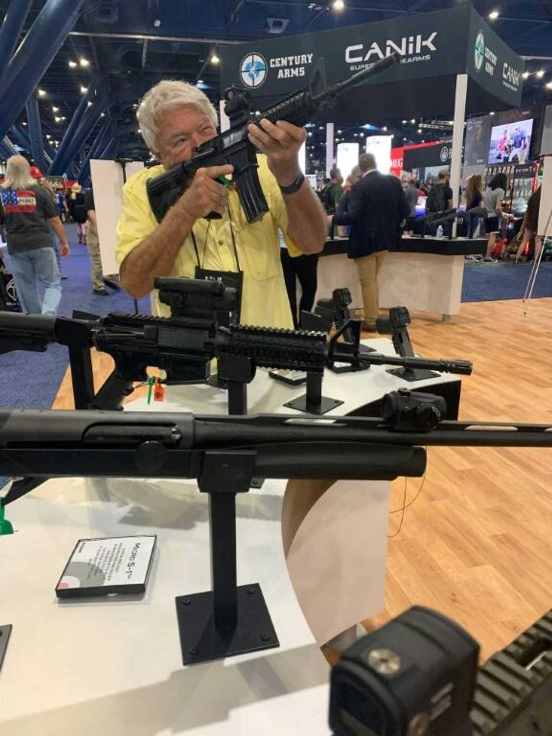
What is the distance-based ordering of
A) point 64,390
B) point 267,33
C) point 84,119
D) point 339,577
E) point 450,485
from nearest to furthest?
1. point 339,577
2. point 450,485
3. point 64,390
4. point 267,33
5. point 84,119

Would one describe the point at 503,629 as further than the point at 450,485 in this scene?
No

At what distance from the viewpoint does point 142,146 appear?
31859mm

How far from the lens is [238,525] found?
3.03 ft

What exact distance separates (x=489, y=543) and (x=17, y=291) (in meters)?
4.44

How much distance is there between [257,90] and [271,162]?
499 centimetres

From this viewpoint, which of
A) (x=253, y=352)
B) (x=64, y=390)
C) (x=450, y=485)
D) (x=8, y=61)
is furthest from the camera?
(x=8, y=61)

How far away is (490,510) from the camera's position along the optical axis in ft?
7.80

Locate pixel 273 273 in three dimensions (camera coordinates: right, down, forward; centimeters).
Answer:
(-1, -28, 157)

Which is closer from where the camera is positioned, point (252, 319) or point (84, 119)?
point (252, 319)

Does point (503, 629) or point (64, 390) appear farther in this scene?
point (64, 390)

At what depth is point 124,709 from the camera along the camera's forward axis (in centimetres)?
60

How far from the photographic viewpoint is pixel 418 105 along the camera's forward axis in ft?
23.6

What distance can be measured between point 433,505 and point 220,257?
1.58m

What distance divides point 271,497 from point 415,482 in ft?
5.81

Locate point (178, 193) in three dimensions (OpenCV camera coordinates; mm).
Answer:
(-275, -493, 1515)

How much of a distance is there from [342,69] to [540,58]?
9933 mm

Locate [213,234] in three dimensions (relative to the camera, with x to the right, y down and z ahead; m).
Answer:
(-0.18, -0.38, 1.51)

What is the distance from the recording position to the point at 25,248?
4.56 metres

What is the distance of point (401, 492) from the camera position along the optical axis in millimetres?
2543

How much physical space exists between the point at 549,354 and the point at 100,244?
12.3ft

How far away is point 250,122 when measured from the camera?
1.49 metres

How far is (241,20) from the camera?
1063 centimetres
